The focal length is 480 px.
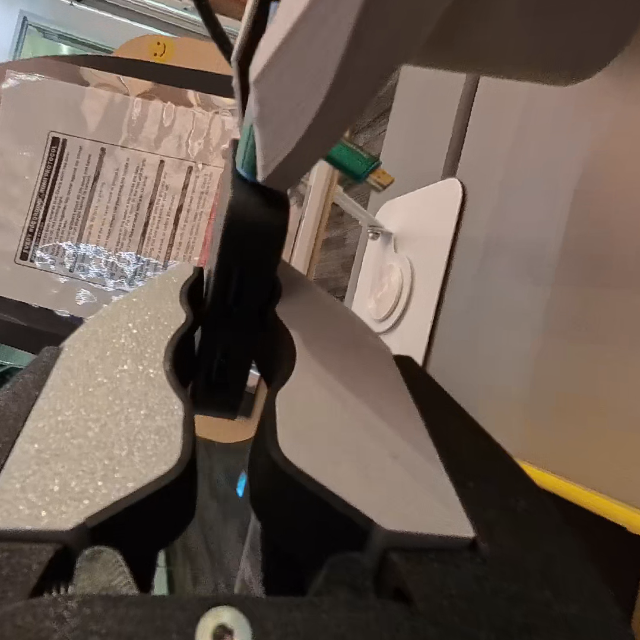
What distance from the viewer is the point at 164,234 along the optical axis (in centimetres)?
40.2

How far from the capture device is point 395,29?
0.232 ft

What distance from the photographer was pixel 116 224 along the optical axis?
39.9cm

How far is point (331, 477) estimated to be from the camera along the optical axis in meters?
0.073

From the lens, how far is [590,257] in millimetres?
329

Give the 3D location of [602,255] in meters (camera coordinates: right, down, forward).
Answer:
(0.161, -0.039, 0.322)

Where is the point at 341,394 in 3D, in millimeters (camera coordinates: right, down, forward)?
(2, 13, 88)

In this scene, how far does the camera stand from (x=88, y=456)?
68 mm

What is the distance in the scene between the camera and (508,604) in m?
0.063

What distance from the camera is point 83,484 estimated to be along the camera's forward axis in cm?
6.4

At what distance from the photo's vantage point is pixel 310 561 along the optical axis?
75 millimetres

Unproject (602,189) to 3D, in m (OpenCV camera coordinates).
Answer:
(0.167, -0.082, 0.333)
